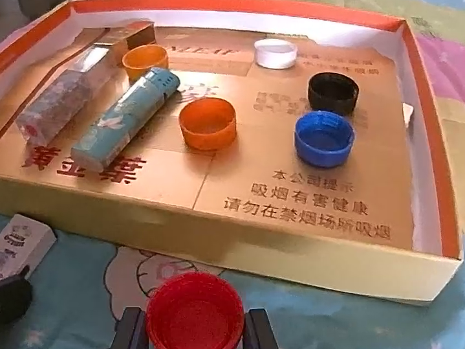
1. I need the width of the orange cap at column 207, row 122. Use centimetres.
3.0 centimetres.
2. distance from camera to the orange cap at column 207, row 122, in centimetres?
21.5 centimetres.
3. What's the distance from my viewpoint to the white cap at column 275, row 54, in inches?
9.7 inches.
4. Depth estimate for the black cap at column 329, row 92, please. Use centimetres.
22.5 centimetres.
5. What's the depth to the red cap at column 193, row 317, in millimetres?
126 millimetres.
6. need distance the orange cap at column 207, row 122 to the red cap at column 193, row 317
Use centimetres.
12.3 centimetres.
